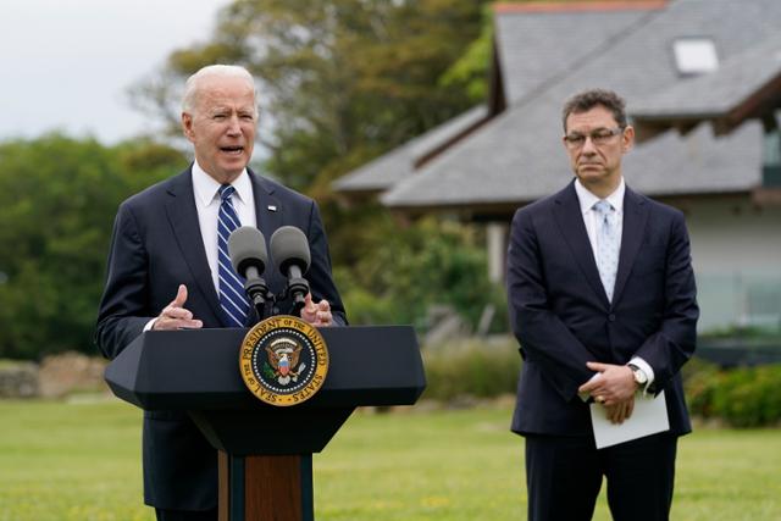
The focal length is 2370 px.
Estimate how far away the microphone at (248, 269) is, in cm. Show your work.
Edge pixels: (243, 226), (260, 320)
Physical size parallel to the image plane ≈ 27.7 cm
Apparent size = √((260 - 243)² + (320 - 226)²) = 96 px
Depth = focal length × physical size / apparent size = 2370 × 27.7 / 96 = 683.8 cm
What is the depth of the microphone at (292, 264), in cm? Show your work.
Edge pixels: (277, 229), (299, 312)
Physical size parallel to the image plane ≈ 25.2 cm
Apparent size = √((299 - 277)² + (312 - 229)²) = 86 px
Depth = focal length × physical size / apparent size = 2370 × 25.2 / 86 = 694.5 cm
